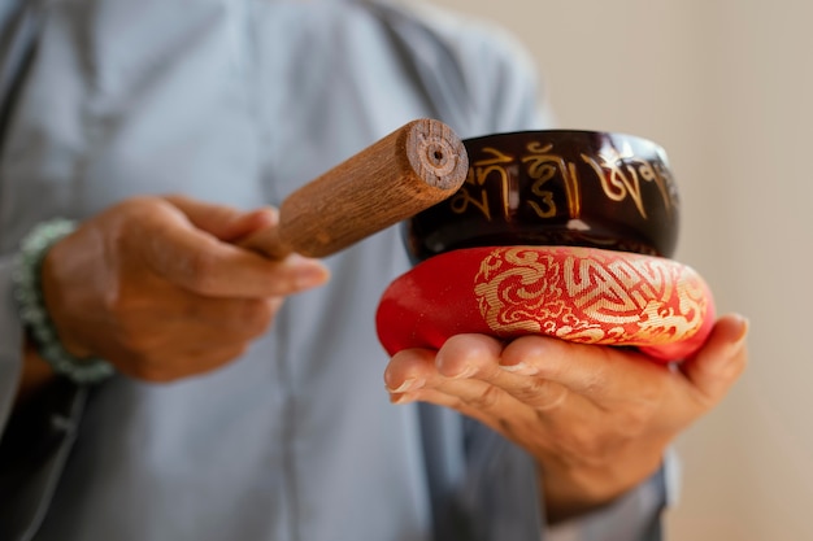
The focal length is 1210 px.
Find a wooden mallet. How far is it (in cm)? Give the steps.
Position in the image: (368, 192)
Edges: (256, 249), (461, 143)
Size in pixels = √((461 − 256)² + (249 − 143)²) = 231 px
Physical size ≈ 8.4 cm
Distance from the camera = focal length × physical size / size in pixels = 1210 × 8.4 / 231 = 44.0 cm
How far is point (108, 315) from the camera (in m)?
0.618
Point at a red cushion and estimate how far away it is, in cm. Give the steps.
Position in the image: (548, 299)
Edges: (382, 299), (712, 301)
Size in pixels = √((712 − 382)² + (301 − 299)²) = 330 px
Physical size ≈ 11.9 cm
Distance from the camera = focal length × physical size / size in pixels = 1210 × 11.9 / 330 = 43.6 cm
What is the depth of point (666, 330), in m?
0.446
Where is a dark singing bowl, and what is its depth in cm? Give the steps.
Position in the image: (556, 195)
Edges: (405, 223), (675, 187)
Size in pixels = √((675 − 405)² + (223 − 187)²) = 272 px
Physical size ≈ 10.3 cm
Distance from the camera = focal length × physical size / size in pixels = 1210 × 10.3 / 272 = 45.8 cm
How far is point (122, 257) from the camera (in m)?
0.608
